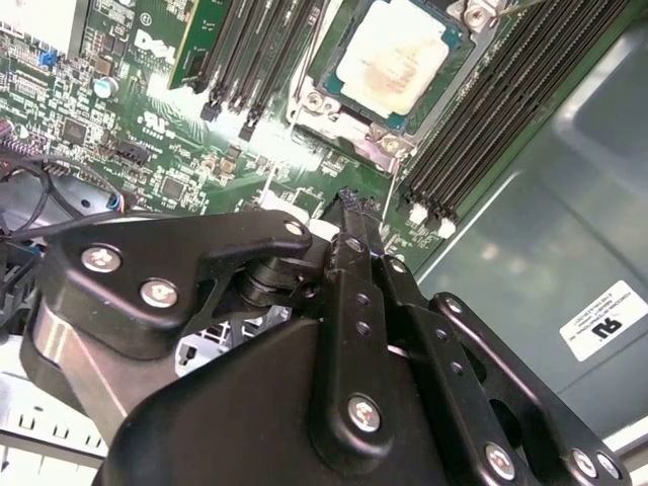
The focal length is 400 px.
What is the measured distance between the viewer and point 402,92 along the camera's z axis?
7.79 inches

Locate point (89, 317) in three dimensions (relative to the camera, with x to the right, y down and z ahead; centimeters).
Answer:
(-3.8, 1.2, 6.5)

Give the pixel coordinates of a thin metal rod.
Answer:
(503, 9)

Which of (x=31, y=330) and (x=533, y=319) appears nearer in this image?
(x=31, y=330)

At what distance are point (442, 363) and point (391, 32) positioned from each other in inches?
6.18

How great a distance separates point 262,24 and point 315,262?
0.13 meters

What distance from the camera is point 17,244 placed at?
0.695 ft

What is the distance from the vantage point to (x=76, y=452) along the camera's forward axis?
0.25m

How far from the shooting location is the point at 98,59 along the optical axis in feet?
0.63

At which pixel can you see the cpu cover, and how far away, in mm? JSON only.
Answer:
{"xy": [344, 124], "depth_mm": 208}

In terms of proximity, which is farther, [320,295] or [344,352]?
[320,295]

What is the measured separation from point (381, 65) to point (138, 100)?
0.413ft

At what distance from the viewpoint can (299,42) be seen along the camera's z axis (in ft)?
0.63

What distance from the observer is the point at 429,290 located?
0.25 meters

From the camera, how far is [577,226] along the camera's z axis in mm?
171

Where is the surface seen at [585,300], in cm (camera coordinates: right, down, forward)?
(10.1, 2.3, 15.3)

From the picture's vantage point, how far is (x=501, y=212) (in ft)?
0.72

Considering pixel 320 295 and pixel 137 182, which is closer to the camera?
pixel 320 295

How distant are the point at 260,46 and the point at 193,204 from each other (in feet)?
0.33
